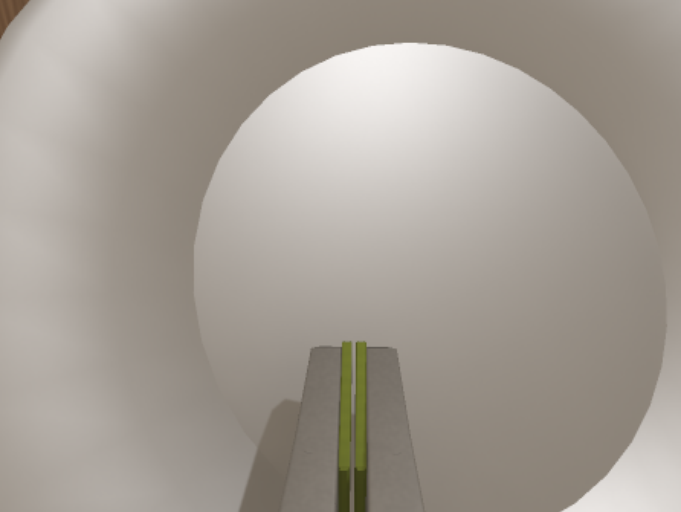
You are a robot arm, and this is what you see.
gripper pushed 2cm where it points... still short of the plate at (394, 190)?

Yes.

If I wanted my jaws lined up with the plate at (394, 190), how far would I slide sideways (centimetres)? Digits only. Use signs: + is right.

0.7

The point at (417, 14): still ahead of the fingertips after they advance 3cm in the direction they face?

Yes.

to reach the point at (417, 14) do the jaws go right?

Yes.

